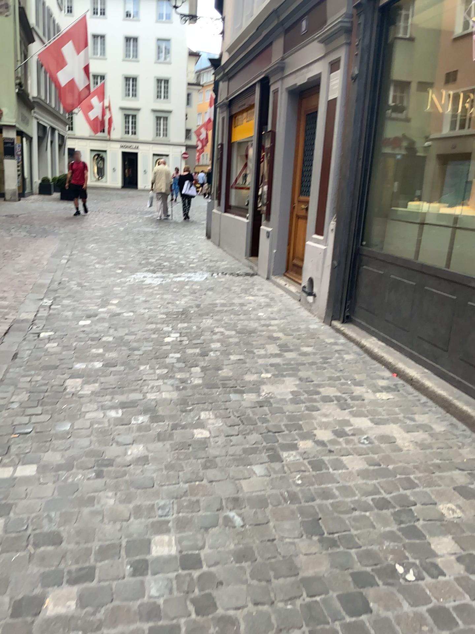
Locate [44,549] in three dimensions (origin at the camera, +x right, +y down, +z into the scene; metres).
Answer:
(-0.71, 0.88, 1.94)

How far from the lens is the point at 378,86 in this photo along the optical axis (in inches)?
176

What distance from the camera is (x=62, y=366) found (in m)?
3.80

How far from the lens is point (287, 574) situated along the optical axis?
1836 mm

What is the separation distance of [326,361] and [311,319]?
1.00 metres

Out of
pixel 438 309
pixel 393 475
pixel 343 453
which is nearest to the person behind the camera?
pixel 393 475

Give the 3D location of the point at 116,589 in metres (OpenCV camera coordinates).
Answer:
(-0.40, 0.93, 1.75)

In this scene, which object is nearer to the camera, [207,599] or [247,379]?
[207,599]

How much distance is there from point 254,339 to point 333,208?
4.47 feet

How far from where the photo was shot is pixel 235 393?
339 cm

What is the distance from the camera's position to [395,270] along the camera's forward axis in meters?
3.98

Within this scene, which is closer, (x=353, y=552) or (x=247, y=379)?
(x=353, y=552)

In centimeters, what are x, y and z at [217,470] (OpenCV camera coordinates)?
(-9, 75, 247)

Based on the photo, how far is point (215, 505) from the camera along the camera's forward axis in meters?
2.21

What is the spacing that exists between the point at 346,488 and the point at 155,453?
36.6 inches

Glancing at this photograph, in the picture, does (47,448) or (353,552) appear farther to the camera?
(47,448)

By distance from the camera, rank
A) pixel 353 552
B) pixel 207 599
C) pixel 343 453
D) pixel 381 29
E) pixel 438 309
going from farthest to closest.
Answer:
pixel 381 29
pixel 438 309
pixel 343 453
pixel 353 552
pixel 207 599

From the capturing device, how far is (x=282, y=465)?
253 centimetres

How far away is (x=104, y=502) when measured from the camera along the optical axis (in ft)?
7.26

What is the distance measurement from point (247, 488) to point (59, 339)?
252 cm

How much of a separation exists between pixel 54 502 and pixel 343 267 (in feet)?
10.5

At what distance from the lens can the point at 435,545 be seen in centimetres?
203

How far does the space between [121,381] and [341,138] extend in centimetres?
272
